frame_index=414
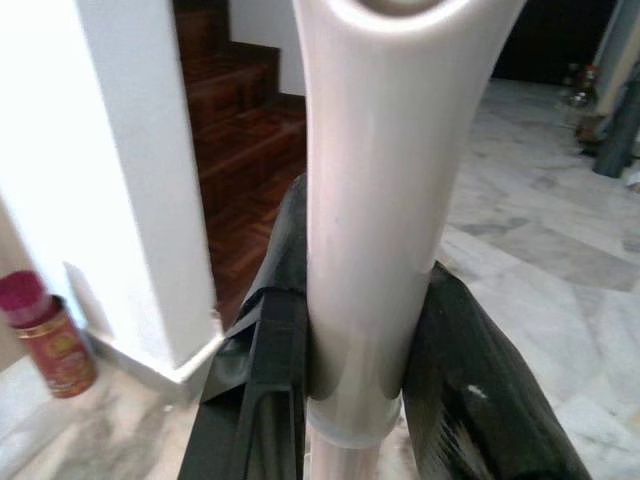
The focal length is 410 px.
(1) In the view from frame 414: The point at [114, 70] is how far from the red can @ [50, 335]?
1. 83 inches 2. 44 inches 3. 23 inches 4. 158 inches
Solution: 3
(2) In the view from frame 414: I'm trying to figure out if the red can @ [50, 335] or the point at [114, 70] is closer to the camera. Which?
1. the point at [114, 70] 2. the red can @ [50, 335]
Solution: 1
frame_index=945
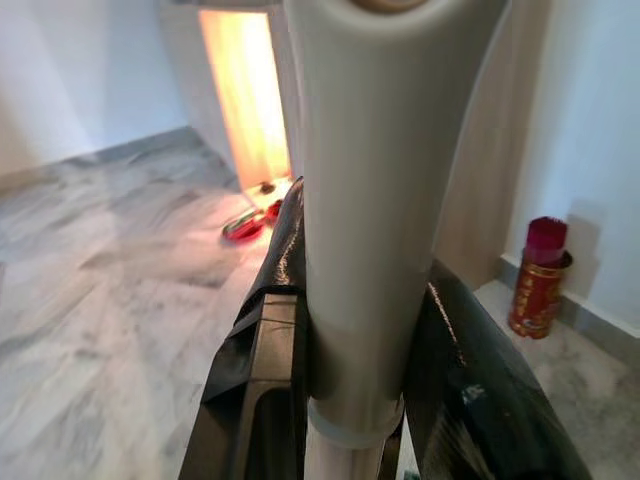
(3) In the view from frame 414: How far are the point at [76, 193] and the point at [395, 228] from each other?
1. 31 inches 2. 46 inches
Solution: 1
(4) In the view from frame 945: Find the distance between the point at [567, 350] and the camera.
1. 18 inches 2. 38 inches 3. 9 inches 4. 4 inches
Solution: 2
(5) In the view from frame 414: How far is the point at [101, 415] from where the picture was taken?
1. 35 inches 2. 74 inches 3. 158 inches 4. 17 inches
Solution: 1
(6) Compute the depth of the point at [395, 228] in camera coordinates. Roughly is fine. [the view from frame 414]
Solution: 2 inches.
